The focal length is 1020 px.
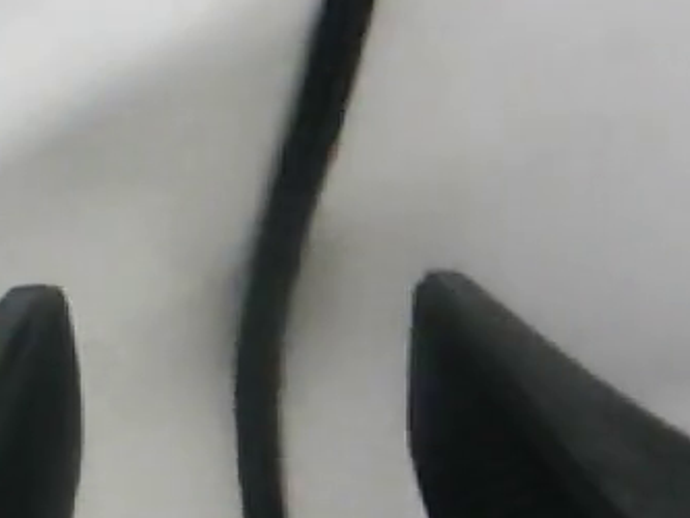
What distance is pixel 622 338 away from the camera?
157 millimetres

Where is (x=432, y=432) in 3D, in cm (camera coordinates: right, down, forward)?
(0.9, 1.8, 11.5)

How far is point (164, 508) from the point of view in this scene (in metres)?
0.177

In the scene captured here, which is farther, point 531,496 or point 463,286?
point 463,286

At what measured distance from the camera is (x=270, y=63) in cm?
14.2

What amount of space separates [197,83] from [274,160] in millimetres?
16

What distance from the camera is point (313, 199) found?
0.494ft

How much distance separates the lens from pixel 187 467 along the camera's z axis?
173mm

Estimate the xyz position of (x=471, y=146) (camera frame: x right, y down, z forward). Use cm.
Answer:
(1.8, -1.6, 14.6)

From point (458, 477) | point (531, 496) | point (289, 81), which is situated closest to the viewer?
point (531, 496)

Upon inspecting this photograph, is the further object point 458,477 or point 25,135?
point 25,135

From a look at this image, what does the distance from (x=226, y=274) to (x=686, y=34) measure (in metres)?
0.073

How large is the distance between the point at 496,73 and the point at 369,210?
2.7 centimetres

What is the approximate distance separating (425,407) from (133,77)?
64 millimetres

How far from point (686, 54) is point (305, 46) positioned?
5.0 cm

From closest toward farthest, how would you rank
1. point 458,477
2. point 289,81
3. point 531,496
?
point 531,496, point 458,477, point 289,81

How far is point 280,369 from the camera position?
0.537ft

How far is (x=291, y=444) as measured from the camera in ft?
0.556

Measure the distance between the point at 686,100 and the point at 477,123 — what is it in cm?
2.7

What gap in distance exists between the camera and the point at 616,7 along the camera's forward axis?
0.136 meters

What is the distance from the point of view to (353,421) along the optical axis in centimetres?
16.7

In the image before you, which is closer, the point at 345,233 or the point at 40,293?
the point at 40,293

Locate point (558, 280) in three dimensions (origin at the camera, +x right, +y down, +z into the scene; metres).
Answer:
(0.031, 0.003, 0.154)
